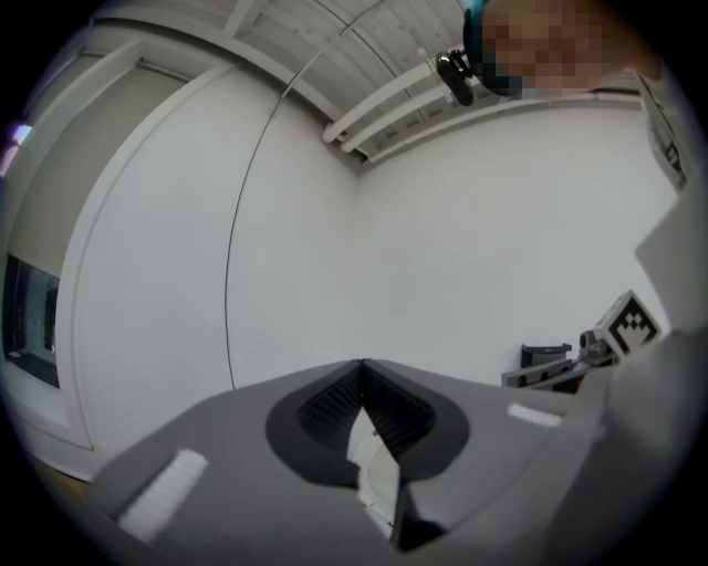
Point [418, 242]: less than 90 inches from camera?
yes
Camera-to-point [294, 203] range? In inches, please. Tell me briefly.
That's 37.9 inches.
If I drew a straight line from point [391, 200] to point [328, 240], how long would it be? In inches, please. Tell me briefly.
roughly 21.4 inches
Give me the range from the camera to point [391, 200]. In inches, please. Tell me briefly.
Depth: 44.5 inches.
How much distance separates the camera from point [310, 169]? In inches, please. Tell me briefly.
Its depth is about 41.5 inches.
Tell me how far into the scene point [365, 229] sits, measured from the camera. In inches, please. Tell me briefly.
Estimated at 48.5 inches.
how far away is point [328, 240] from the camera in this shot
In inches, please. Tell me briefly.
Close to 44.6 inches.
